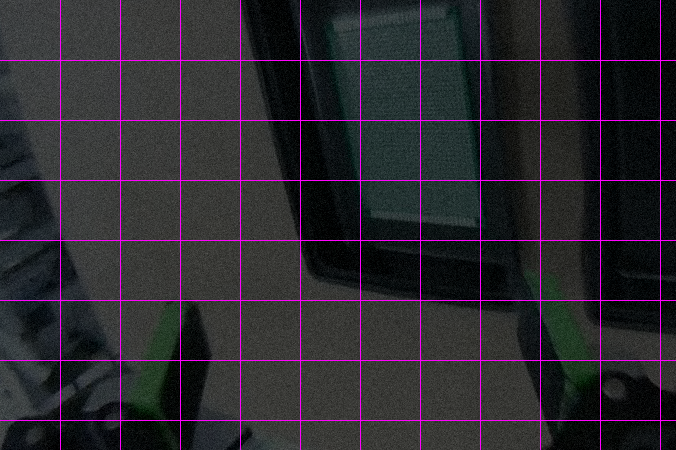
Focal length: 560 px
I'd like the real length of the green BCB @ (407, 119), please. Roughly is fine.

Approximately 122 mm.

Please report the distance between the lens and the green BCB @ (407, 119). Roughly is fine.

Roughly 300 mm from the viewpoint.

